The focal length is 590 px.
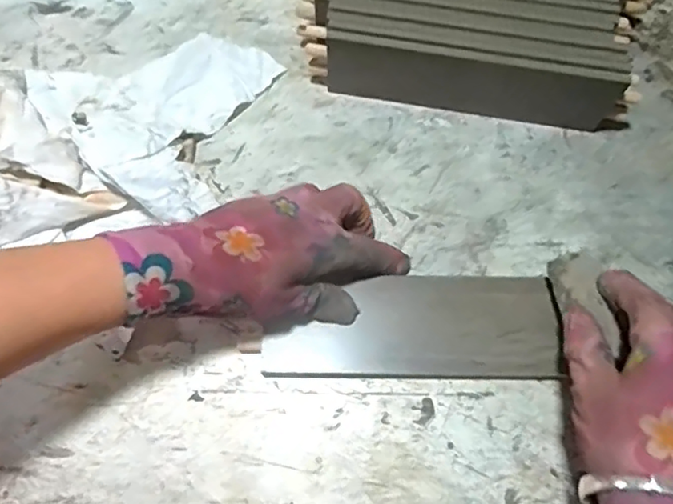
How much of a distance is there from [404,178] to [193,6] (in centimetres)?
22.7

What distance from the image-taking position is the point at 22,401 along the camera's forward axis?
0.390 metres

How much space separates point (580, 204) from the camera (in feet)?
1.431

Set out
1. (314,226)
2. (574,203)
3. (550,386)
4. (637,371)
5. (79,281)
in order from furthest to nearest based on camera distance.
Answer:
(574,203)
(550,386)
(314,226)
(637,371)
(79,281)

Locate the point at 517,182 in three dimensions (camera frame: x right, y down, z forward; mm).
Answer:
(133, -52, 439)

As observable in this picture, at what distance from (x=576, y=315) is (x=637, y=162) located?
16.4 cm

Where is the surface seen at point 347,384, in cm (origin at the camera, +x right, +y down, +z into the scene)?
(0.7, 8.8, 39.4)

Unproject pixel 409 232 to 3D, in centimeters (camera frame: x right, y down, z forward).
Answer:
(5.3, -1.4, 42.9)

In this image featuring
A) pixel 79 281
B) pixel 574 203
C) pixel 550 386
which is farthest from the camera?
pixel 574 203

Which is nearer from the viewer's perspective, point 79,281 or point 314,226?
point 79,281

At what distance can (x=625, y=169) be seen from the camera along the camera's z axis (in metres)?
0.444

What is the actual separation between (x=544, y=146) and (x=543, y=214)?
0.055 meters

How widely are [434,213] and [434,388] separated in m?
0.125

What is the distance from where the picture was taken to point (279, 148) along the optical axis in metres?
0.451

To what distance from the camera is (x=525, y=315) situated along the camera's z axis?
1.285ft

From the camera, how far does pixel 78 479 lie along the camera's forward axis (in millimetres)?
376

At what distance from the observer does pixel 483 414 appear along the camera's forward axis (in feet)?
1.275

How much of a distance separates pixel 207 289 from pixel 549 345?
8.71 inches

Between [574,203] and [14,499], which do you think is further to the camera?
[574,203]

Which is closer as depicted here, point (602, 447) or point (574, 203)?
point (602, 447)

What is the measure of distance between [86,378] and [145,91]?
0.213 metres

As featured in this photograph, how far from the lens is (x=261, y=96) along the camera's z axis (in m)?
0.459

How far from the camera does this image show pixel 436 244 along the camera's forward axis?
42.6 cm
